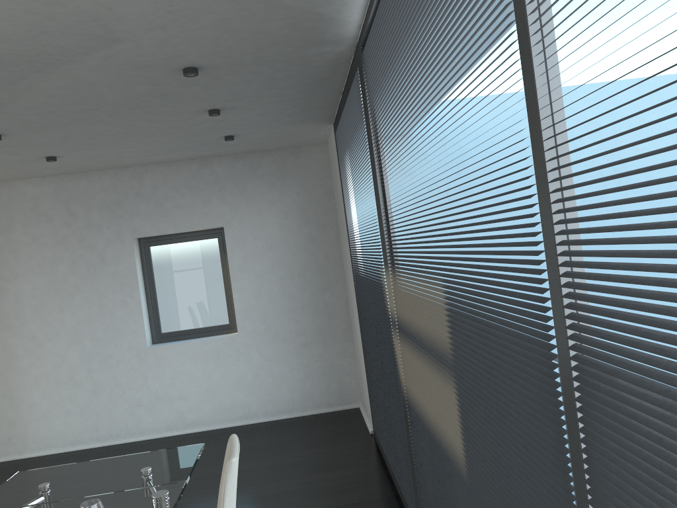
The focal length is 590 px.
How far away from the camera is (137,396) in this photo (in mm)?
5822

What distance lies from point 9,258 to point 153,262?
53.1 inches

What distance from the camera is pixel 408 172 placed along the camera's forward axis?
7.72ft

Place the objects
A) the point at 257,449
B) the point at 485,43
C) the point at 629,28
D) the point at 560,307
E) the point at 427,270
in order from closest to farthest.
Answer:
the point at 629,28
the point at 560,307
the point at 485,43
the point at 427,270
the point at 257,449

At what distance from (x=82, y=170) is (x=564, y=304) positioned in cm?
550

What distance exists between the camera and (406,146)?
7.67ft

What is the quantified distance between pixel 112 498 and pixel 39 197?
164 inches

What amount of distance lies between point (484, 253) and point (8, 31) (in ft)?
7.07

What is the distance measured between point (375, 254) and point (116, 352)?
346 centimetres

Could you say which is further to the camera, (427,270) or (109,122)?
(109,122)

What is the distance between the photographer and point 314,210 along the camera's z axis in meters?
5.94

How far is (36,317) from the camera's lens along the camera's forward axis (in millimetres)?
5749

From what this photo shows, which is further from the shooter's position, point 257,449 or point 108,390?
point 108,390

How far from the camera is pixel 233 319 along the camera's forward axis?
6.09 m

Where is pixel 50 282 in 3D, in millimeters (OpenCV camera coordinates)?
(-2828, 276, 5759)

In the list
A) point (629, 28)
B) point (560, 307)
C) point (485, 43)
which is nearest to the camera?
point (629, 28)

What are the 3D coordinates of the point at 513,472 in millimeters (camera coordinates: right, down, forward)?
(436, 545, 1462)

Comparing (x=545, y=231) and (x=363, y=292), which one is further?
(x=363, y=292)

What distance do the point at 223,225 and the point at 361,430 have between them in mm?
2390

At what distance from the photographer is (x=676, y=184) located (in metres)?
0.71

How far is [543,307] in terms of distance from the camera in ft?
3.78

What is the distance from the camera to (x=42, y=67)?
2.85 metres

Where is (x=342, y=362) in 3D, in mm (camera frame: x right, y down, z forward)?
(44, 1101, 5973)
